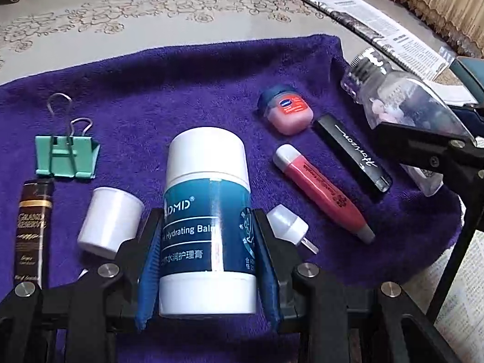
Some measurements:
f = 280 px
**Question:** Could you work out the distance between the teal label at (207, 227) and the green binder clip at (72, 156)? A rough figure will do.
**Answer:** 5 inches or so.

**Question:** Camera-to-brown Grand Reserve bottle range? A rough figure will do.
**Answer:** The brown Grand Reserve bottle sits about 6 inches away.

